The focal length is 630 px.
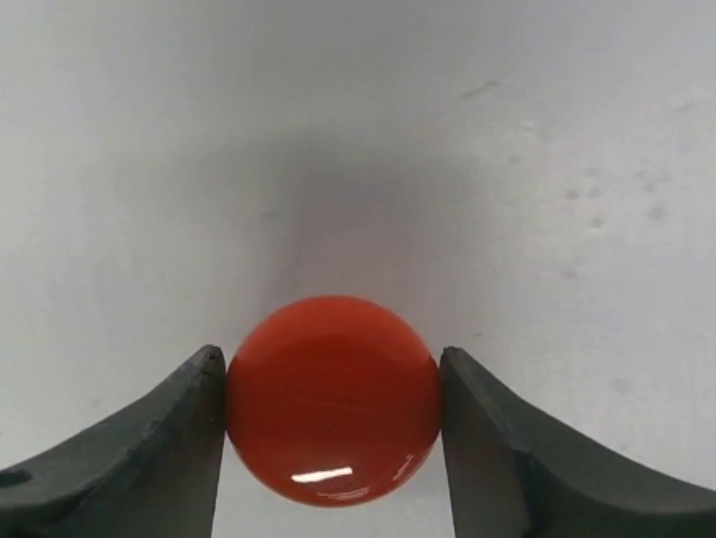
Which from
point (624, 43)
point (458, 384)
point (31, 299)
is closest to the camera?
point (458, 384)

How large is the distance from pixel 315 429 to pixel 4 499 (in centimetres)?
7.7

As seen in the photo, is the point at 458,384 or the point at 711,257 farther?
the point at 711,257

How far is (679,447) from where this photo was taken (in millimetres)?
177

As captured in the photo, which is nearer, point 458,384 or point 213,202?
point 458,384

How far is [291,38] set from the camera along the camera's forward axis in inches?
6.45

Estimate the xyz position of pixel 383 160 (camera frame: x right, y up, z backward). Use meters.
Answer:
(0.007, 0.029, -0.168)

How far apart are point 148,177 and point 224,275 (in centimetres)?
3.4

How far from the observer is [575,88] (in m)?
0.16

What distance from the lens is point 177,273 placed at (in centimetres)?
17.8

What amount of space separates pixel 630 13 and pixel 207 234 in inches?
4.82

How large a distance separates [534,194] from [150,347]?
0.382 feet

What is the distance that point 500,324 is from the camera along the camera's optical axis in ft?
0.57

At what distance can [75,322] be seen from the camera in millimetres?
183

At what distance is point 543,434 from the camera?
0.305ft

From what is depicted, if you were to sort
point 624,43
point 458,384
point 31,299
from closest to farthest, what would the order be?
point 458,384
point 624,43
point 31,299

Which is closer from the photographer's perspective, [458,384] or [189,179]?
[458,384]

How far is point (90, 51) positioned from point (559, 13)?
0.400ft

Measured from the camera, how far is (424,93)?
0.16 m

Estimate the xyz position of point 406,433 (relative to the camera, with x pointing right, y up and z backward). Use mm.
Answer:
(10, -34, -132)

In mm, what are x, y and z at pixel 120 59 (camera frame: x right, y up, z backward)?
(-63, 56, -168)

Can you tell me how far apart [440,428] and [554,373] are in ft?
0.17

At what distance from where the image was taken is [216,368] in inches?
5.11
